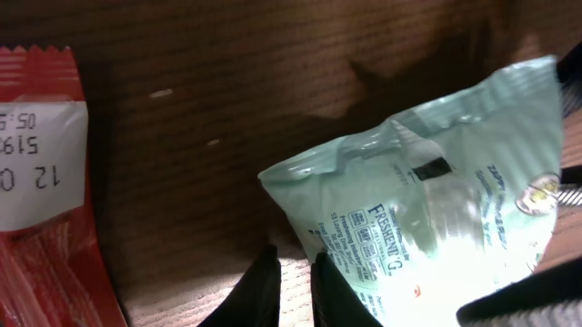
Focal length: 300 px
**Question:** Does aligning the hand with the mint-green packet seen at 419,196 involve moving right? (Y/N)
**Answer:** Y

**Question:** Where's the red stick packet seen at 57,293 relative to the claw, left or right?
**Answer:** left

